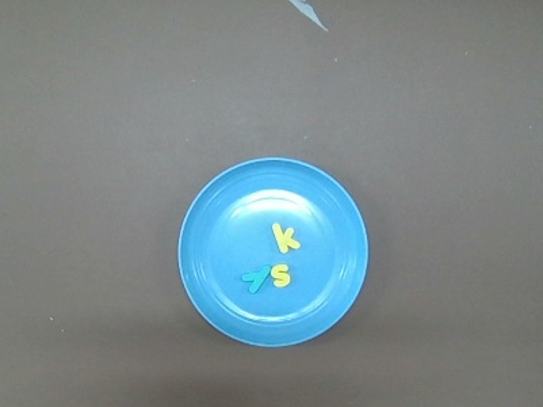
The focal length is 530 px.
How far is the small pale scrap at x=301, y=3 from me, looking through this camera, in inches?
around 21.3 inches
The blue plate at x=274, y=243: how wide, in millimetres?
around 196 millimetres
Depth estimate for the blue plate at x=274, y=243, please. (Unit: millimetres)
around 563 millimetres
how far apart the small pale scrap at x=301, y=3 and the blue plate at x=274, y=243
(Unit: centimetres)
around 25.0 centimetres
